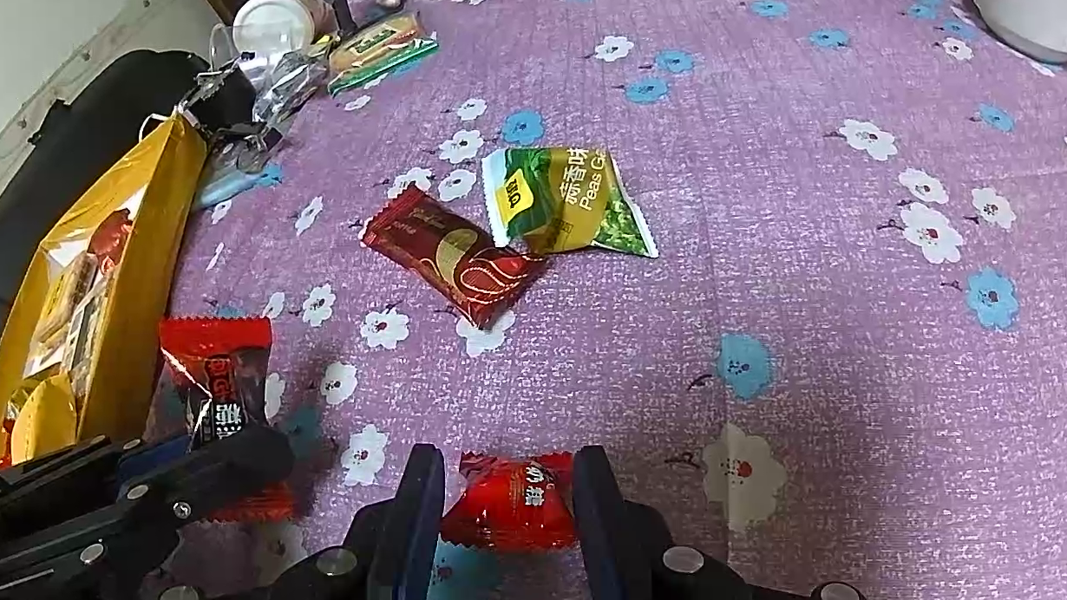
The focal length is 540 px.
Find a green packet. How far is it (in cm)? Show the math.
Position in the image: (555, 201)
Endpoints: (486, 199), (633, 203)
Size in pixels = √((633 − 486)² + (203 − 199)²) = 147 px
True size ≈ 5.0 cm
Depth = focal length × true size / size in pixels = 540 × 5.0 / 147 = 18.4 cm
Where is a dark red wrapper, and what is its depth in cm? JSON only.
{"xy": [444, 248], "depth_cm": 19.5}
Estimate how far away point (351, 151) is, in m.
0.285
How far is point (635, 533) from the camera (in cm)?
8.7
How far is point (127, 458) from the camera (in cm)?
13.7
